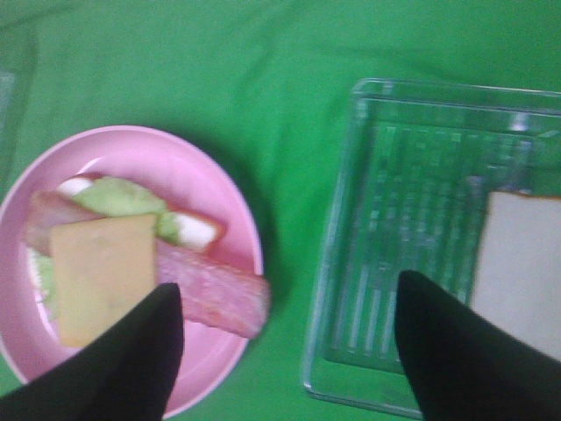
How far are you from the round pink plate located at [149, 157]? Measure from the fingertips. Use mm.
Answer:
~240 mm.
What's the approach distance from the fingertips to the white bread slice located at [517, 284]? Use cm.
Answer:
~15.7 cm.
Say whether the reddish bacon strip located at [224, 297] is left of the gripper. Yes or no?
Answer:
Yes.
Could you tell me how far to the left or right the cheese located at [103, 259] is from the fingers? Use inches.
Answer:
Left 4.8 in.
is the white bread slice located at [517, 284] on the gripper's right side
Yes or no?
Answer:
Yes.
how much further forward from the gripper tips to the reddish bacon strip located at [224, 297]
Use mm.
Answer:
~154 mm.
